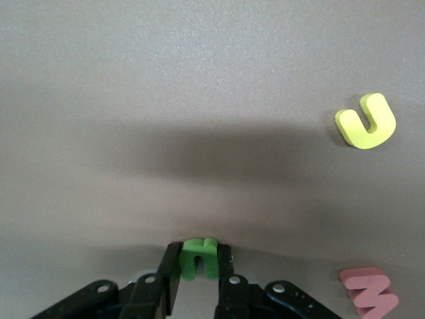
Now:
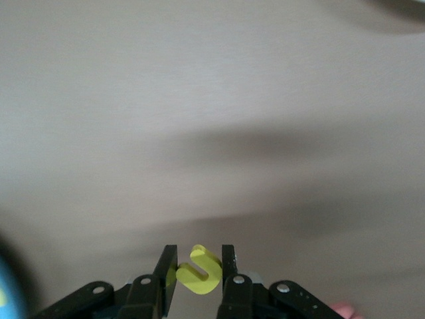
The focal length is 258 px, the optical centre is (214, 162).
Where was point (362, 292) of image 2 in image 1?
[409, 261]
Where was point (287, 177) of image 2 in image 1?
[378, 49]
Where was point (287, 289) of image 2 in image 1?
on the gripper
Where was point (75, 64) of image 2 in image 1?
out of view
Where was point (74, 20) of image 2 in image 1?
out of view
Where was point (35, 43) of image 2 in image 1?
out of view
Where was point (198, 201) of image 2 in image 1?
[224, 45]
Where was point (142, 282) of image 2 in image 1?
on the gripper
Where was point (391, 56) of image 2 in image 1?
out of view
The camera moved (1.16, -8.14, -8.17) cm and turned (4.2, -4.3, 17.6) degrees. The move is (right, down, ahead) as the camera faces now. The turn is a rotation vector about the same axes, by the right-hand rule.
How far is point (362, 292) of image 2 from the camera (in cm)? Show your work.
Same point in image 1: (409, 261)
Lens distortion: small
Without the rotation = (409, 261) rotated by (-4.2, 4.3, -17.6) degrees = (473, 217)
Shift in x = 473 − 362 = 111 px
Pixels from centre = 473 − 214 = 259 px
Depth = (focal length × move right − pixels from centre × move ahead) / shift = (258 × 1.16 − 259 × (-8.17)) / 111 = (299.28 − (-2116.03)) / 111 = 2415.31 / 111 = 21.8 cm
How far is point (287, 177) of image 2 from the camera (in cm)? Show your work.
Same point in image 1: (378, 49)
Lens distortion: small
Without the rotation = (378, 49) rotated by (-4.2, 4.3, -17.6) degrees = (359, 19)
Shift in y = 19 − 177 = -158 px
Pixels from centre = 19 − 162 = -143 px
Depth = (focal length × move down − pixels from centre × move ahead) / shift = (258 × (-8.14) − (-143) × (-8.17)) / (-158) = (-2100.12 − 1168.31) / (-158) = -3268.43 / (-158) = 20.7 cm
